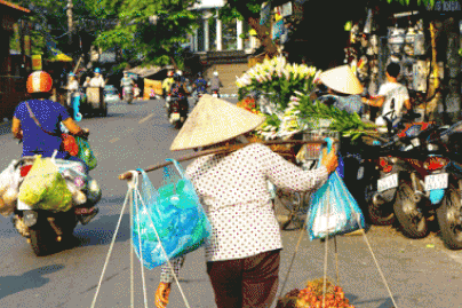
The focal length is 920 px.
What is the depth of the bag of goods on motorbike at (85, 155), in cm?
1030.5
